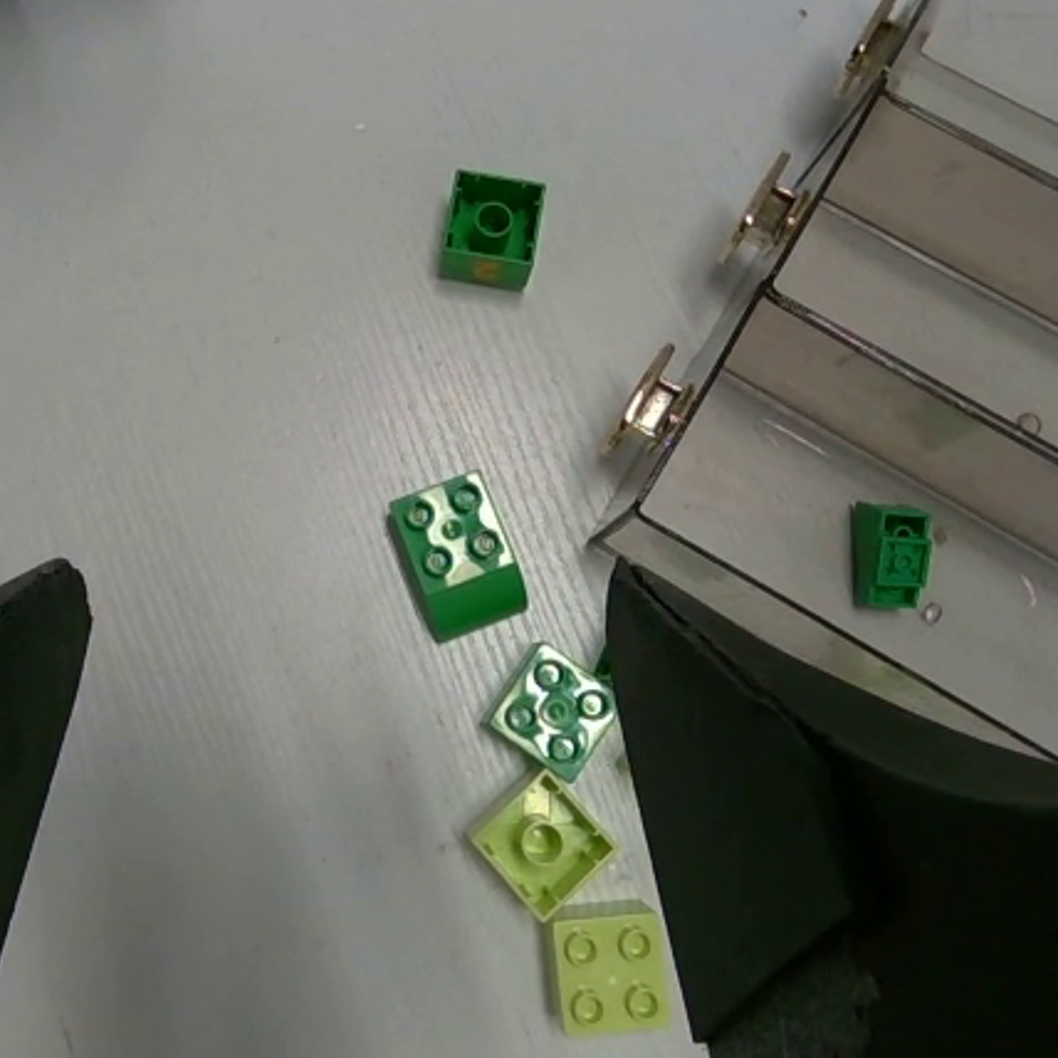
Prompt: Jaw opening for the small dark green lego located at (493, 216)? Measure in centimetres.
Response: 3.2 cm

